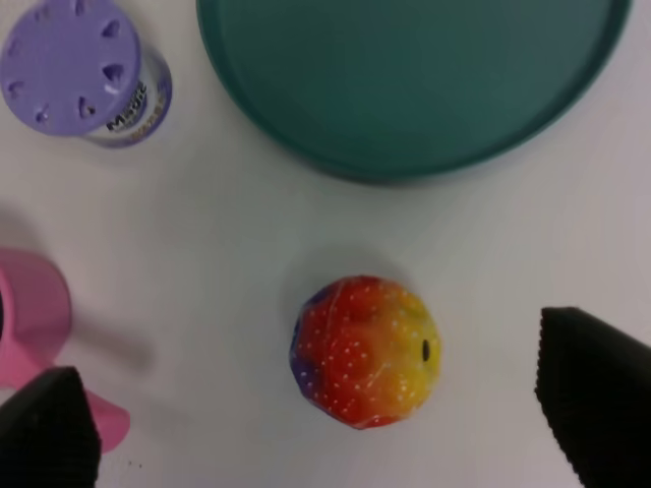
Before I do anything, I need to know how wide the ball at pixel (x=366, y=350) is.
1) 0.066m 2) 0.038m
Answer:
1
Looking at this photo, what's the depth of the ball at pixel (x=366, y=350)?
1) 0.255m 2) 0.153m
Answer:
1
